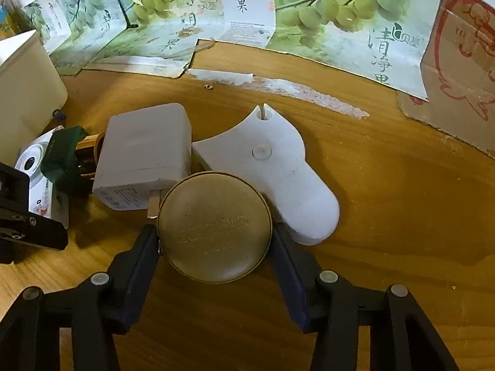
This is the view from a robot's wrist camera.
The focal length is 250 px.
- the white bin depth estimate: 167 millimetres
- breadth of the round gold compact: 51 millimetres
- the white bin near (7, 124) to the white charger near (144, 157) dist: 159 millimetres
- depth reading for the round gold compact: 106 millimetres
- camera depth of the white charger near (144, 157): 130 millimetres
